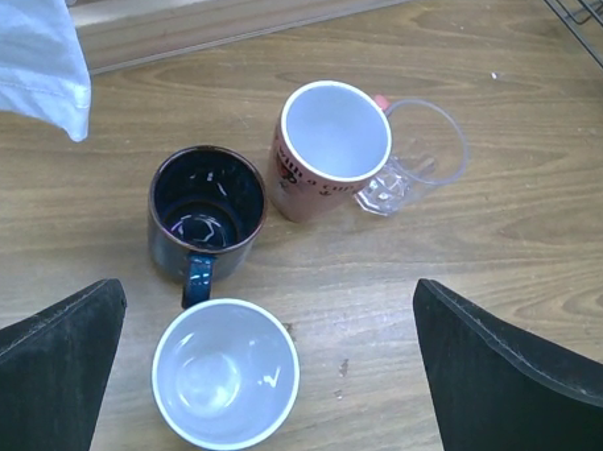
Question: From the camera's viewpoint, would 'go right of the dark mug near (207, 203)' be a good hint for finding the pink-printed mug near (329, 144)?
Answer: Yes

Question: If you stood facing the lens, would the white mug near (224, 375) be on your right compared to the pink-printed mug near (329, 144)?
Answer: Yes

